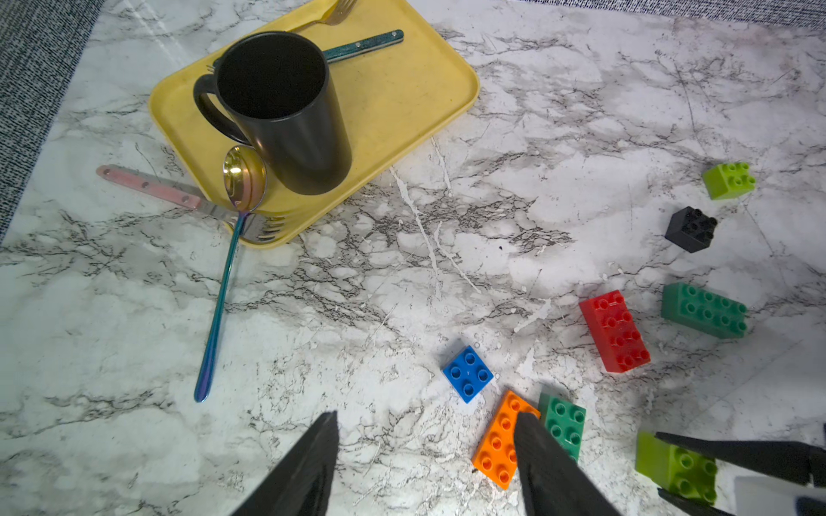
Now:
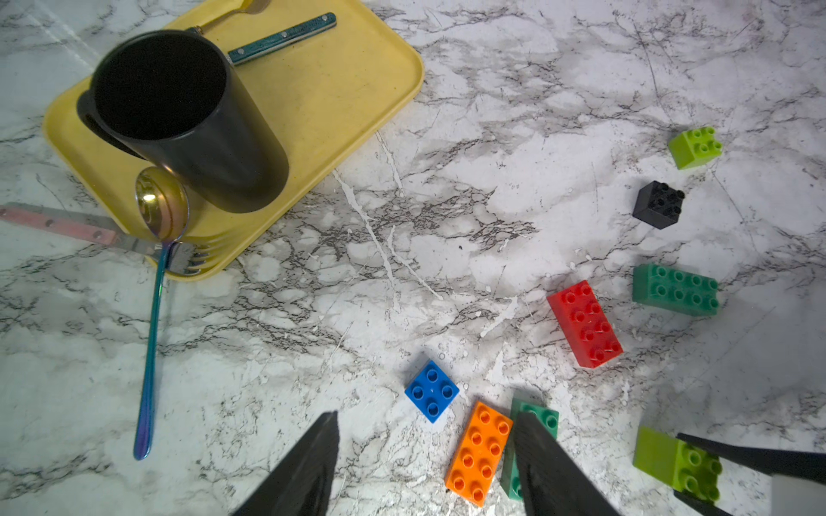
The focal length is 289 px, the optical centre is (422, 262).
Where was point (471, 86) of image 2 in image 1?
[520, 105]
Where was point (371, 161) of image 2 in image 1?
[424, 162]
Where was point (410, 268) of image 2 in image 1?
[453, 262]
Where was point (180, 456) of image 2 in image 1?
[233, 403]
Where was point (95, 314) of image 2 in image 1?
[173, 269]
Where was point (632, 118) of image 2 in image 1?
[669, 148]
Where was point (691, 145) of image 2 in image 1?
[725, 177]
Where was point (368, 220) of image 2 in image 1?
[418, 214]
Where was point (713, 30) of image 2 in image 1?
[751, 76]
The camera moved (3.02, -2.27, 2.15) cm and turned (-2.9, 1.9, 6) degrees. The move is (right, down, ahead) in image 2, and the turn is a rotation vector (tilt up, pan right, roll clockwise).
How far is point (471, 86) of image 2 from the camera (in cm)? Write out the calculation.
Match in image 1: (520, 105)
Lens distortion: small, but non-square pixels can throw off triangulation
Depth ≈ 30.0 cm
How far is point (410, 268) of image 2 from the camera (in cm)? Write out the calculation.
Match in image 1: (453, 262)
Lens distortion: small
With the camera's turn undone = (453, 262) rotated by (2.9, -1.9, -6) degrees = (442, 245)
Disparity in x = 442 - 410 = 32 px
Pixels from centre = 442 - 422 = 20 px
Depth = (focal length * move right - pixels from centre * move ahead) / disparity = (289 * 3.02 - 20 * 2.15) / 32 = (872.78 - 43) / 32 = 829.78 / 32 = 25.9 cm
